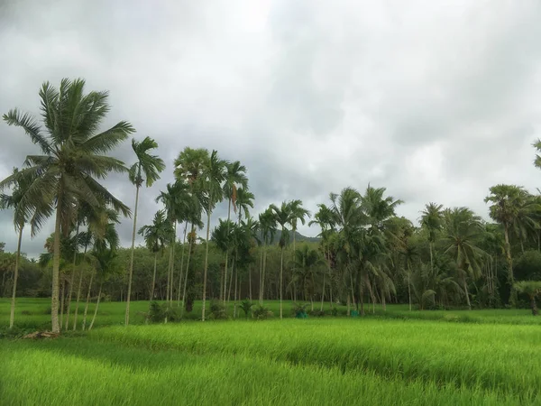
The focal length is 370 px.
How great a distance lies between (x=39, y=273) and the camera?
161 feet

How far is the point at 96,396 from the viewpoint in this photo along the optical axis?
4.98 meters

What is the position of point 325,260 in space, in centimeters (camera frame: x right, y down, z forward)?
(531, 548, 3541)

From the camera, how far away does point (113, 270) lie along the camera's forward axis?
22.9 meters

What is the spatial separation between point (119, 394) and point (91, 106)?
16.1 m

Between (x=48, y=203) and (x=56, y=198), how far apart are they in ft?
4.73

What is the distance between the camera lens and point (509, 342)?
1133 centimetres

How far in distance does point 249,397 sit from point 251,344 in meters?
5.79

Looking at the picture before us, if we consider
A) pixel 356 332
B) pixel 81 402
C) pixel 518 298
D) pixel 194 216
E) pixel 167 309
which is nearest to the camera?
pixel 81 402

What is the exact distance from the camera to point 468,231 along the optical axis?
40.3 m

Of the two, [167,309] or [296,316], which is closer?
[167,309]

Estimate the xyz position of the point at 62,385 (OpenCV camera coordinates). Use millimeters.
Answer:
(-3068, 2695, 5461)

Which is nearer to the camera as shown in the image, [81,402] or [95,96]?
[81,402]

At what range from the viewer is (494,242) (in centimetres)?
4609

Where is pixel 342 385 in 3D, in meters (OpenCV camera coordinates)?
(1.15, 2.92, 5.92)

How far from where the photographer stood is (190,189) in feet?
87.5

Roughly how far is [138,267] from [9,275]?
23.5 metres

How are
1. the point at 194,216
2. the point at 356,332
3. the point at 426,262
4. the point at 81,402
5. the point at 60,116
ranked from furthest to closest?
1. the point at 426,262
2. the point at 194,216
3. the point at 60,116
4. the point at 356,332
5. the point at 81,402

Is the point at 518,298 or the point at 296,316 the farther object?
the point at 518,298

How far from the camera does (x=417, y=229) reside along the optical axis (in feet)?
174

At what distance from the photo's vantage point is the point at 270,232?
112 feet

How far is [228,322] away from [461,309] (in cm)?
2918

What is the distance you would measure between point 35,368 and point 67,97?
14038 mm
